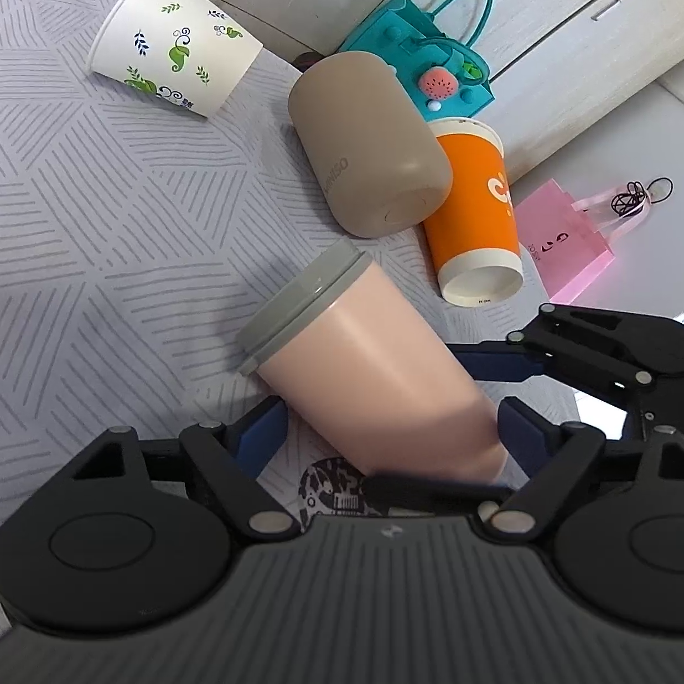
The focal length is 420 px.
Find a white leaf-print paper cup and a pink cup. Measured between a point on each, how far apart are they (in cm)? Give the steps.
White leaf-print paper cup: pixel (164, 40), depth ~ 14.0 cm
Pink cup: pixel (339, 342), depth ~ 12.4 cm
Offset across the image ~ 15.9 cm
Depth offset = 14.0 - 12.4 = 1.6 cm
Total distance = sqrt(offset across the image**2 + depth offset**2) = sqrt(15.9**2 + 1.6**2) = 16.0 cm
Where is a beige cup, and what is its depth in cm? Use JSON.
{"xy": [382, 170], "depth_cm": 20.2}
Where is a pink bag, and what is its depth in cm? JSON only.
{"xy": [566, 235], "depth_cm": 94.0}
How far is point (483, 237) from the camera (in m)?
0.261
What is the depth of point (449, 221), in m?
0.275
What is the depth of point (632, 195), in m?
0.855
